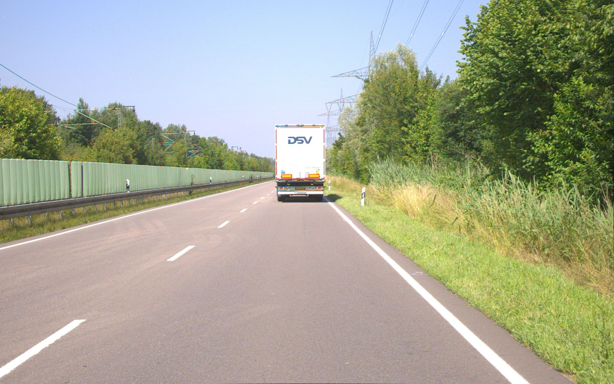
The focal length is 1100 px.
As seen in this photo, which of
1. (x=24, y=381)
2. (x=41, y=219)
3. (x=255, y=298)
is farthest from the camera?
(x=41, y=219)

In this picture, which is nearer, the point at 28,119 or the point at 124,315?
the point at 124,315

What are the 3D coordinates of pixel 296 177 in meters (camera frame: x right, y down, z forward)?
(-0.41, -0.55, 55.24)

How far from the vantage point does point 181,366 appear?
28.5 ft

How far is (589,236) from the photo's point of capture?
17.5m

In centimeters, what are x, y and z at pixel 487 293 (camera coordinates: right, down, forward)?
(220, 126, 1318)

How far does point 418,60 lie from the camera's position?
232 feet

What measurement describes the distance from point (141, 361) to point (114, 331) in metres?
1.73

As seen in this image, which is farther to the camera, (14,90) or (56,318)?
(14,90)

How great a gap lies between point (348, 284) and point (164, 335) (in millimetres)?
5188

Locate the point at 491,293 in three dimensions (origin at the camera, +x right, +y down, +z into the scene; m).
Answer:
(2.25, 1.26, 13.19)

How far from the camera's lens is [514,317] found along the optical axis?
11190 mm

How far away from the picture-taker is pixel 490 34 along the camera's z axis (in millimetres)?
29806

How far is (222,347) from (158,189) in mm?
43212

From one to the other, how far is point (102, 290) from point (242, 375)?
6.33m

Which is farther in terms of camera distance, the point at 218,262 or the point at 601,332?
the point at 218,262

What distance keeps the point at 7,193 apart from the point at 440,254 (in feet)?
43.6

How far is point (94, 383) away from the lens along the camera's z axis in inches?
314

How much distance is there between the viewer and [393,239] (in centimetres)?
2460

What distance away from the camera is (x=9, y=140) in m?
35.9

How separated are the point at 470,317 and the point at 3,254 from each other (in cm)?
1149

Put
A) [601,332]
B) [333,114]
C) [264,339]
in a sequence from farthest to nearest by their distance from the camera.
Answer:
[333,114]
[264,339]
[601,332]

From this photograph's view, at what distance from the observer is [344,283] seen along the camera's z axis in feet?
49.9
